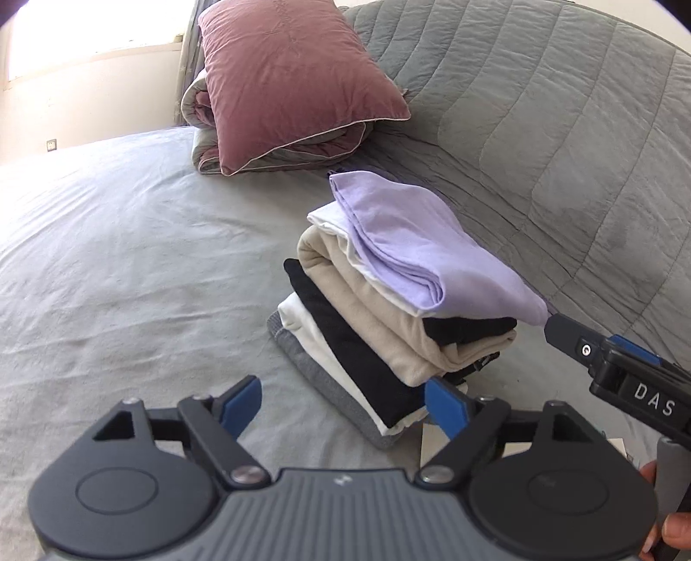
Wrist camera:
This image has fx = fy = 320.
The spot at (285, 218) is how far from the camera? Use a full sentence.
The spot at (285, 218) lies at roughly 590mm from the camera.
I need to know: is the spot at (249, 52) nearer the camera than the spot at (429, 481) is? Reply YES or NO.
NO
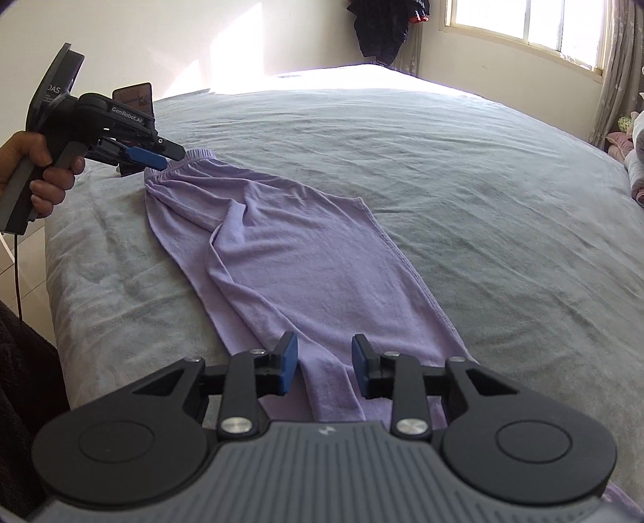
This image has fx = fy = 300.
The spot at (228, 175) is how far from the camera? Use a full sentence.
The spot at (228, 175) lies at roughly 374mm from the camera.
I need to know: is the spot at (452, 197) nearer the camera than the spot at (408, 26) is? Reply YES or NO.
YES
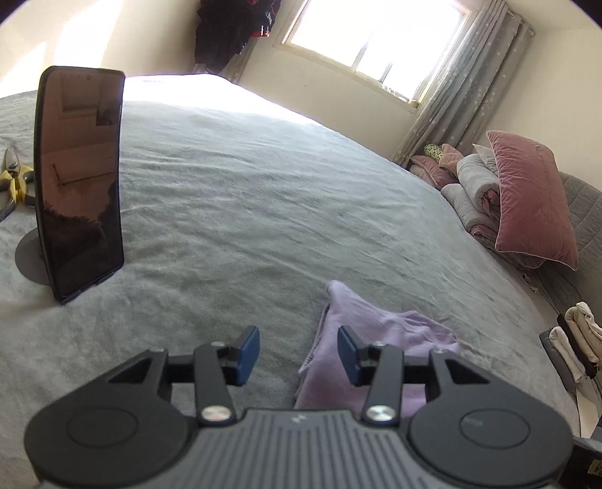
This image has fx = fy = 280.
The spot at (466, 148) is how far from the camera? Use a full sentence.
The spot at (466, 148) lies at roughly 2166mm from the camera.
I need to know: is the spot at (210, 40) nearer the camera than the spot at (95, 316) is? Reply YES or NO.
NO
